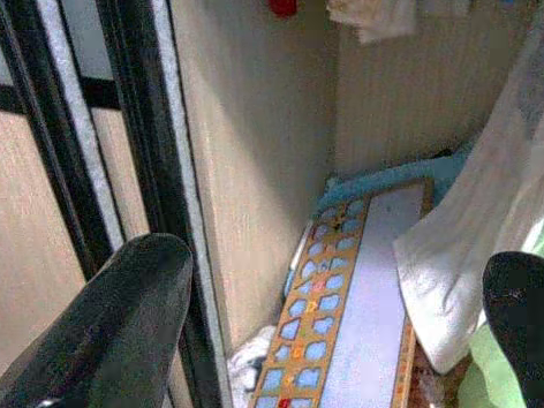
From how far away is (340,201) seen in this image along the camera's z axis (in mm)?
787

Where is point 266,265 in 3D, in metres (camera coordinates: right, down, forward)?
(-0.006, 0.089, 0.673)

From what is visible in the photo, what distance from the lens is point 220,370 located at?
43.2cm

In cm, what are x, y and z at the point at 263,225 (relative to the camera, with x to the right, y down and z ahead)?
(-1.1, 2.9, 63.7)

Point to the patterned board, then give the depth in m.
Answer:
(346,303), 0.600 m

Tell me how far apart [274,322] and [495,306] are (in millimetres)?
607

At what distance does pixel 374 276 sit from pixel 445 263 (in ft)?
0.342

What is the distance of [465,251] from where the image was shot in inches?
20.43

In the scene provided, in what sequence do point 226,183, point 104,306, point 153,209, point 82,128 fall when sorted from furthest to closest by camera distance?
point 226,183 → point 153,209 → point 82,128 → point 104,306

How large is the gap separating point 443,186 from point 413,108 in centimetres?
13.3

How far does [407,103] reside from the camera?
71.3cm

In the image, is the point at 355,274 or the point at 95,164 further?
the point at 355,274

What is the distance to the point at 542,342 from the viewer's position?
75mm

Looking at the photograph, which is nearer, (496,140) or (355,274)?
(496,140)

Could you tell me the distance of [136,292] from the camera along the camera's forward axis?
75 mm

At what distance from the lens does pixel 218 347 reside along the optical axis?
0.422 meters

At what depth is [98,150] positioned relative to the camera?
0.310 meters
